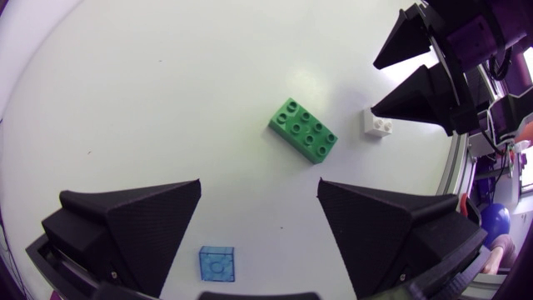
The longest measurement of the green brick near (295, 124) is around 6.1 cm.
In this image, the depth of the small translucent blue brick near (217, 270) is roughly 13.4 cm.
The width of the green brick near (295, 124) is 3.4 cm.
